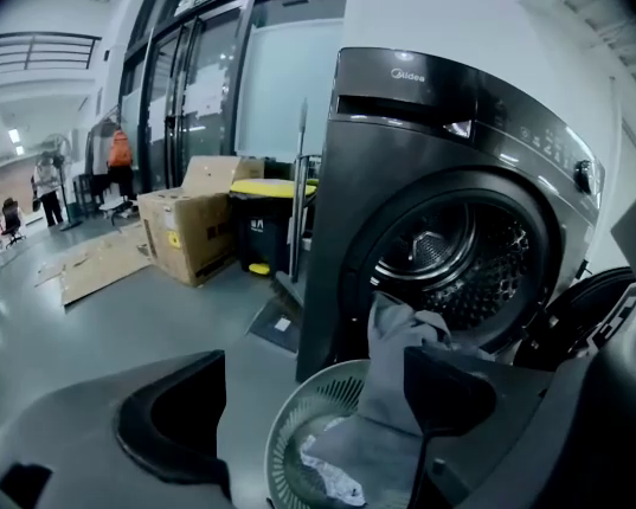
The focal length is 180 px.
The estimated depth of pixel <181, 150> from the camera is 61.0 in.
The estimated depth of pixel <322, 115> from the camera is 45.2 in.
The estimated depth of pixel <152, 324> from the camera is 23.1 in.
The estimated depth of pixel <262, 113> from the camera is 49.1 in.
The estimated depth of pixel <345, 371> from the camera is 13.3 in.
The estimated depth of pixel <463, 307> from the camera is 21.4 in.
